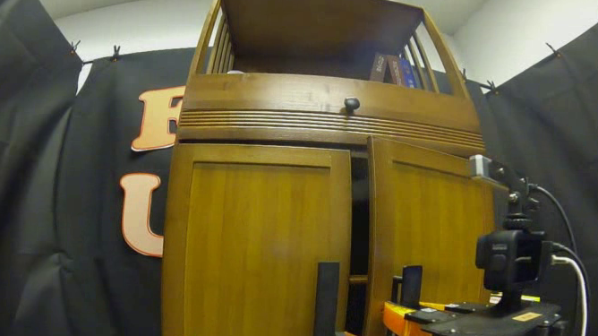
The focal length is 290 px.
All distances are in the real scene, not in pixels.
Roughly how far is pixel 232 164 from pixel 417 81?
62.5 centimetres

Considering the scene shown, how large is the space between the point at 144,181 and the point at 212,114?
59.1 cm

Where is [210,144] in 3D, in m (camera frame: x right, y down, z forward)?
(-0.136, -0.044, 0.430)

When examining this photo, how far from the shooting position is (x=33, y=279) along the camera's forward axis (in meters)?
0.56

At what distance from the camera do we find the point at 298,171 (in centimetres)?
43.4

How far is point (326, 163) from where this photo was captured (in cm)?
44.1

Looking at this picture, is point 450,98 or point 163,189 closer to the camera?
point 450,98

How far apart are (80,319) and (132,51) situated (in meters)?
1.34

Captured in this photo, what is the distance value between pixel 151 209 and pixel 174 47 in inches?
33.55

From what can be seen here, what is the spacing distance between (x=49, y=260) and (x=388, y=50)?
1.41 metres

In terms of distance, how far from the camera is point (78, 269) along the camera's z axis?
29.07 inches

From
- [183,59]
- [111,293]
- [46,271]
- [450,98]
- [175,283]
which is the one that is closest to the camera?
[175,283]

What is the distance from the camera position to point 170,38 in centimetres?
114.5

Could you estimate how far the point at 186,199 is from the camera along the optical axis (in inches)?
15.68

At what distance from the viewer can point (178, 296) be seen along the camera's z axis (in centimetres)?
35.0

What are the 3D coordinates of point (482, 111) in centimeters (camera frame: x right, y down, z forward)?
(93.0, -35.9, 121.3)

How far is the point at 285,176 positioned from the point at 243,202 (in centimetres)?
7.8

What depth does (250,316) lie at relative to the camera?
1.182 feet

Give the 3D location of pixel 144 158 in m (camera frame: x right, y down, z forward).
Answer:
(-0.547, -0.056, 0.919)

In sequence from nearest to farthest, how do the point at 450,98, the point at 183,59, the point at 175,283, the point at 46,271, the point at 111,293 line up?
the point at 175,283, the point at 450,98, the point at 46,271, the point at 111,293, the point at 183,59

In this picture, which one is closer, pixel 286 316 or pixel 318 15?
pixel 286 316

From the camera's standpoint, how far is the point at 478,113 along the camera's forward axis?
3.944 ft
